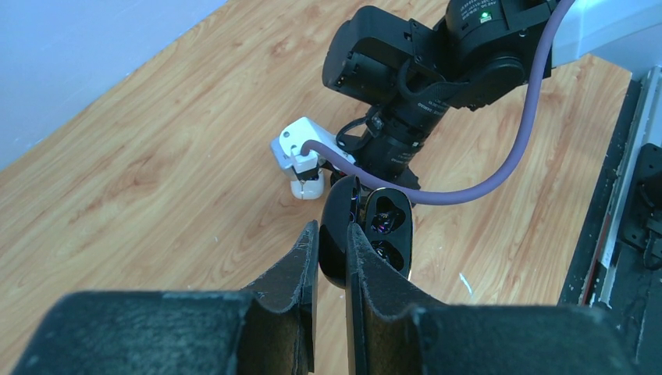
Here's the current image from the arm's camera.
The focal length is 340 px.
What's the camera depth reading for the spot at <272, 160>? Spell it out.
Nineteen inches.
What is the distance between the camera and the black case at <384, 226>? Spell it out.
Six inches.
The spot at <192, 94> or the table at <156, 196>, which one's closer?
The table at <156, 196>.
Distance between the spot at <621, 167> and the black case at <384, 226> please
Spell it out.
Twenty-three inches.
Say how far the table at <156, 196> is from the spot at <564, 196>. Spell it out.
Twenty-three inches.
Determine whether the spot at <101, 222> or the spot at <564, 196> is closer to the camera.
The spot at <101, 222>.
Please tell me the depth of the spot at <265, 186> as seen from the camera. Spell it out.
Eighteen inches.
